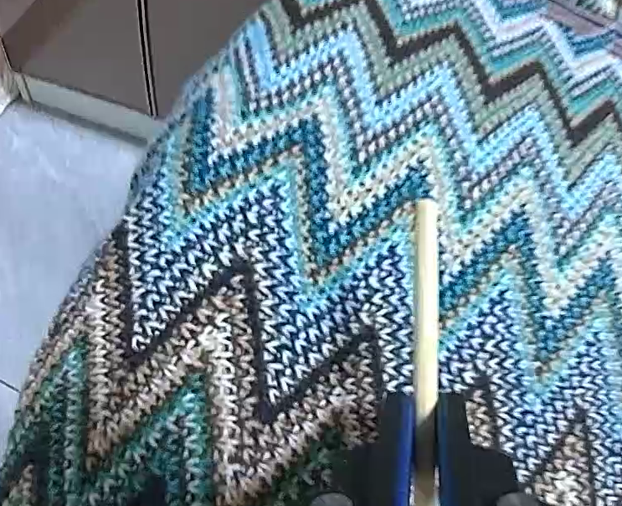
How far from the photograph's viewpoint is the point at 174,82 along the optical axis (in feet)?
1.825

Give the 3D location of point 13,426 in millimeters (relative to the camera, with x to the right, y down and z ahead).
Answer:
(-97, 52, 137)

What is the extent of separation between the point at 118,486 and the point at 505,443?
0.397 ft

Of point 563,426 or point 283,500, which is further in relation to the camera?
point 563,426

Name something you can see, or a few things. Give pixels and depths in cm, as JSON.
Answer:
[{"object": "single chopstick", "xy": [424, 376], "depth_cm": 11.8}]

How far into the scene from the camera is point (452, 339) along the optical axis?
16.4 centimetres

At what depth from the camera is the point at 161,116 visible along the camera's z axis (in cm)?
62.8

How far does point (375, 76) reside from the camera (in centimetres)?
20.3

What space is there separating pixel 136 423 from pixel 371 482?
73 millimetres

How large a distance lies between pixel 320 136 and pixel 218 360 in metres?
0.087

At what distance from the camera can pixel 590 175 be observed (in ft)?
0.665

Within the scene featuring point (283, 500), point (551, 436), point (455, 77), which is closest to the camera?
point (283, 500)

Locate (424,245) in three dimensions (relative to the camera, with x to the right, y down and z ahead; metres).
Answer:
(0.028, -0.002, 0.126)

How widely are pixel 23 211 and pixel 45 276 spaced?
0.353 feet

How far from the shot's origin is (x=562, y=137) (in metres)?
0.208

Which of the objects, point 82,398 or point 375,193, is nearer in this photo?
point 82,398

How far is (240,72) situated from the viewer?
7.63 inches

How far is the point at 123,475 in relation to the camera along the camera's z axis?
125mm
